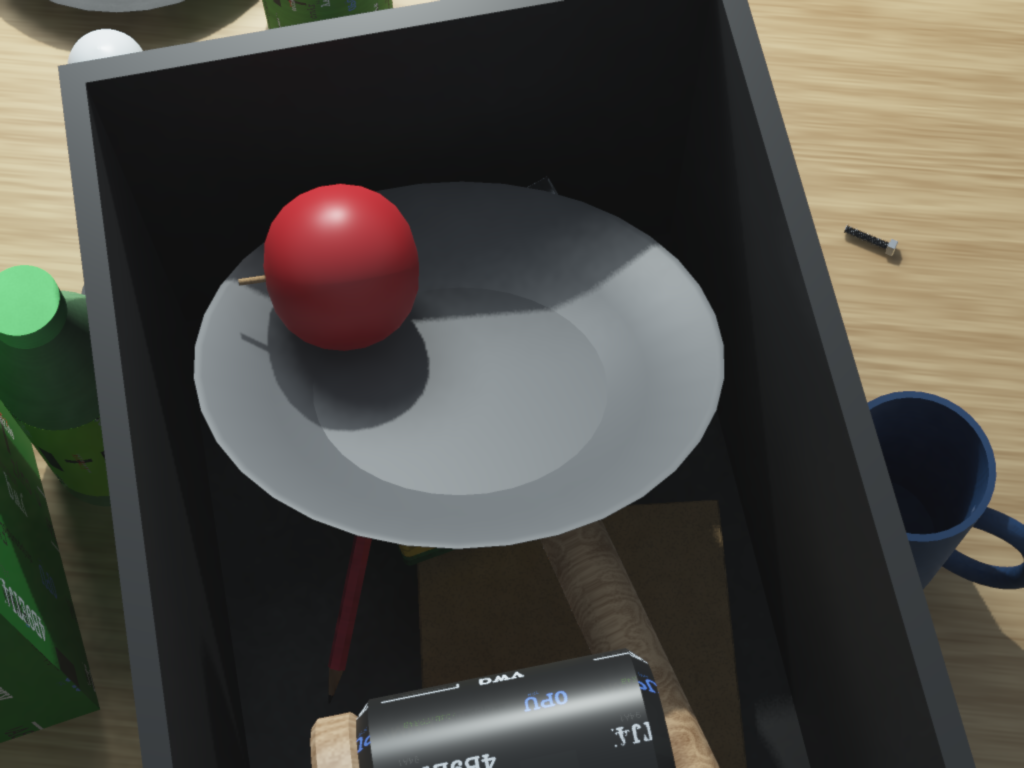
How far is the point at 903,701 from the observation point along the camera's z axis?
0.60m

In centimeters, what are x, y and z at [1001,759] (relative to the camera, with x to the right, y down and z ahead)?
(21.6, 16.6, 78.7)

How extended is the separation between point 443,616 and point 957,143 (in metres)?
0.37

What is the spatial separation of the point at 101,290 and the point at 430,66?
161 mm

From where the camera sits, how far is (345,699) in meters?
0.80

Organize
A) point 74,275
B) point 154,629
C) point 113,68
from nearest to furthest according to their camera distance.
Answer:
point 154,629 < point 113,68 < point 74,275

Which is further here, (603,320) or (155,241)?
(155,241)

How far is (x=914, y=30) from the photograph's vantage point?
3.050 ft

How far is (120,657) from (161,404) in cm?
15.3

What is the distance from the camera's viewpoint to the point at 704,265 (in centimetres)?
81.0

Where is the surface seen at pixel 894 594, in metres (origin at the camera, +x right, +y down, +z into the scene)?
(0.127, 0.070, 0.590)

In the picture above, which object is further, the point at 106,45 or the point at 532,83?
the point at 106,45

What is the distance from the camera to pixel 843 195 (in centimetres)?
89.3

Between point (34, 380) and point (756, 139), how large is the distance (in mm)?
299

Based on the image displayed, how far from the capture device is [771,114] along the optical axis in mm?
658

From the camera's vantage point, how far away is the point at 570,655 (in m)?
0.74

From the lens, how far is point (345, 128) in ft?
2.40
